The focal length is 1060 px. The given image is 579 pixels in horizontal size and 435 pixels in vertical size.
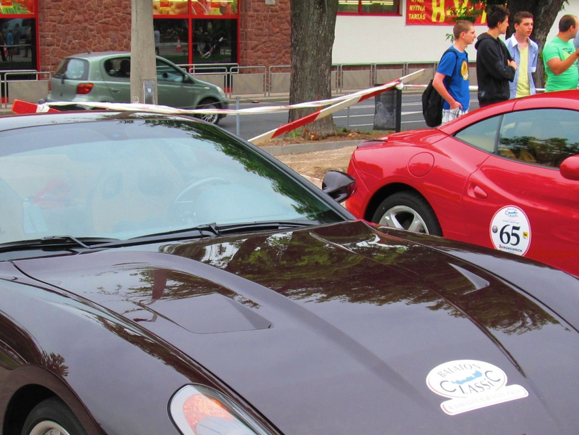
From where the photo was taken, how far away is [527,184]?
6154mm

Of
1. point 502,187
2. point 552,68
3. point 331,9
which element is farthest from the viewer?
point 331,9

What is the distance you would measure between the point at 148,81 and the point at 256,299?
1242 centimetres

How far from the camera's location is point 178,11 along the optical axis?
32.3 m

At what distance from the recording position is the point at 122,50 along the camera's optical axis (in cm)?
2875

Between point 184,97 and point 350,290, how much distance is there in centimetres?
2119

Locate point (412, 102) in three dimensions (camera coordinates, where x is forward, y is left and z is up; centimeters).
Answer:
(2742, -314, 291)

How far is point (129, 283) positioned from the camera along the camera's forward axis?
11.0 feet

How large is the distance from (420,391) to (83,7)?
28627mm

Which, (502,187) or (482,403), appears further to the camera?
(502,187)

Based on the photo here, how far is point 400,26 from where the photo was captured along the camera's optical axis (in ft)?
122

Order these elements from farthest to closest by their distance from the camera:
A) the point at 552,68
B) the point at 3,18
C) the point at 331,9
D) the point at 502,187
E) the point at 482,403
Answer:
the point at 3,18
the point at 331,9
the point at 552,68
the point at 502,187
the point at 482,403

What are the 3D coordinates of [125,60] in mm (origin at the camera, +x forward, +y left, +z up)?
(23033, 3554, 3394)

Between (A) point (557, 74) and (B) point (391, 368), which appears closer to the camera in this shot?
(B) point (391, 368)

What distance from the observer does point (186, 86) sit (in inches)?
954

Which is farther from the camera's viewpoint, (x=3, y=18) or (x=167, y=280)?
(x=3, y=18)

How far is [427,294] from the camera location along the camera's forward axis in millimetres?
3303

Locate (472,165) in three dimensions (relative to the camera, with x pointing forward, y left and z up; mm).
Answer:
(6523, -1110, 312)

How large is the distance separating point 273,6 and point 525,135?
92.5 ft

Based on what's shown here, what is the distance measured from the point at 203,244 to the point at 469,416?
1.37m

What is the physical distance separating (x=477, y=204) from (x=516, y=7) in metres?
11.3

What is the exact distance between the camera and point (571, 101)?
20.5 feet

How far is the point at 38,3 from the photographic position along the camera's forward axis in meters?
29.5
